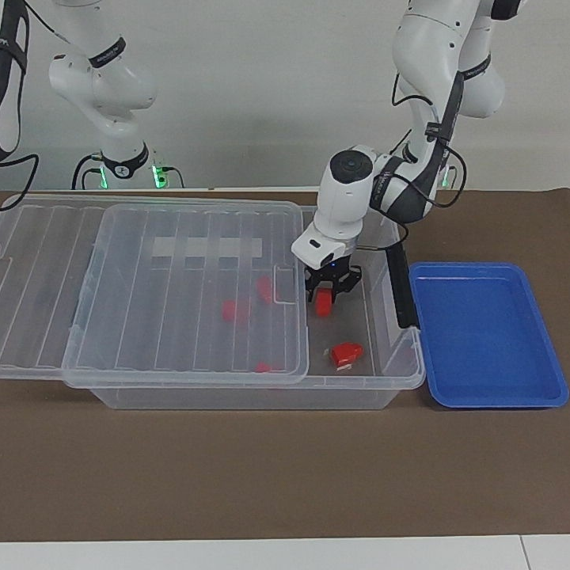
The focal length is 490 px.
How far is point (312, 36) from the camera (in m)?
1.552
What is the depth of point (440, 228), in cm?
117.5
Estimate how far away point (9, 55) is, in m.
0.683
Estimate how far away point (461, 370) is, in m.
0.960
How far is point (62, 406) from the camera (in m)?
0.906
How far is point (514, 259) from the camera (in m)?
1.133
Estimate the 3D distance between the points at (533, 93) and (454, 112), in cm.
123.8
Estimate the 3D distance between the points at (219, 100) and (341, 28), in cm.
47.8
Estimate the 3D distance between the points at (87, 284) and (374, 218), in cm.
51.7
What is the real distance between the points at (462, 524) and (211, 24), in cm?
148.5
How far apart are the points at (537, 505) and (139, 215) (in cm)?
88.1
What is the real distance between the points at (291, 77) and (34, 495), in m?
1.445
